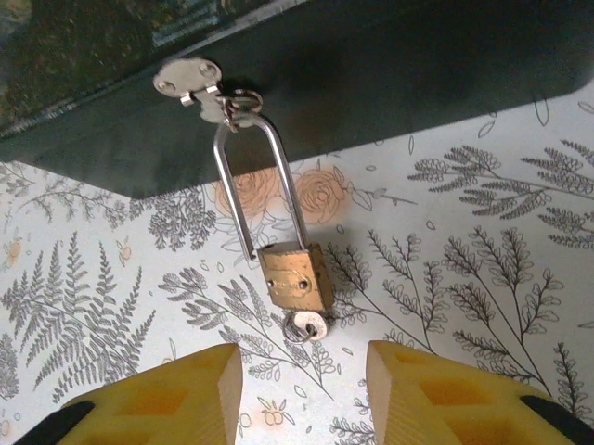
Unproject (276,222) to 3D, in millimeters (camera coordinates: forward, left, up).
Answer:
(175, 11, 0)

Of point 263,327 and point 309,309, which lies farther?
point 263,327

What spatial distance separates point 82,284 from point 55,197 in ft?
0.262

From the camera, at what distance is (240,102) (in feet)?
0.391

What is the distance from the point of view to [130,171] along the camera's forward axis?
179 mm

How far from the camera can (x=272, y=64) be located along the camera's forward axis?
0.350ft

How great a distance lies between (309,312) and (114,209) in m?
0.152

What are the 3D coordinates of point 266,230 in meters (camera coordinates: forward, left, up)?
(0.176, 0.016, -0.004)

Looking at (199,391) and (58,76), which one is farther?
(58,76)

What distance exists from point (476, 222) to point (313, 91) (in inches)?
3.04

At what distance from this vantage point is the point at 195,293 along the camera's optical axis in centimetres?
18.7

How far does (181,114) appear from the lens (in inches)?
5.20

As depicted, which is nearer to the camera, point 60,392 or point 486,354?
point 486,354

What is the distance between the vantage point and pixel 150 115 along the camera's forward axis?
0.131 meters

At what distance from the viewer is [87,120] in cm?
12.8

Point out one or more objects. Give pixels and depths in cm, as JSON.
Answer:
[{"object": "key", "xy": [308, 327], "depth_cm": 15.5}, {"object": "small brass padlock", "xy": [296, 275], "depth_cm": 13.9}]

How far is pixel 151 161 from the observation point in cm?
16.9

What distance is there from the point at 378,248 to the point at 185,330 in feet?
0.352
